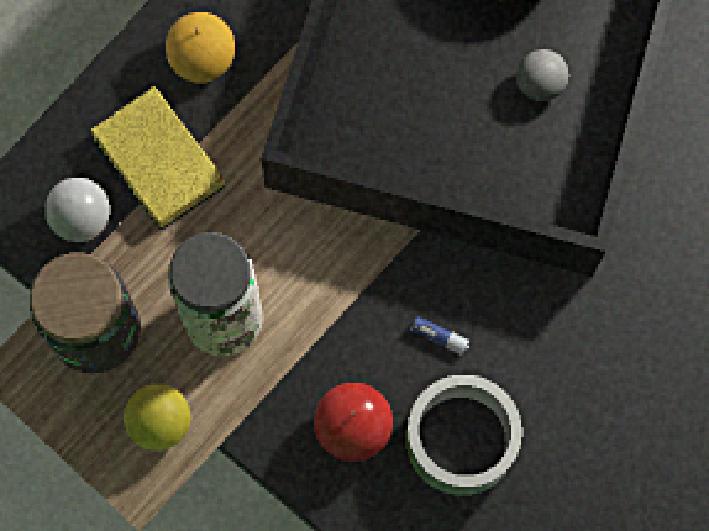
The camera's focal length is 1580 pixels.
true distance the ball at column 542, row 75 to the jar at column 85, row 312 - 0.5 m
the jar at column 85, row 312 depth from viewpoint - 1.3 m
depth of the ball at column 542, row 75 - 1.4 m
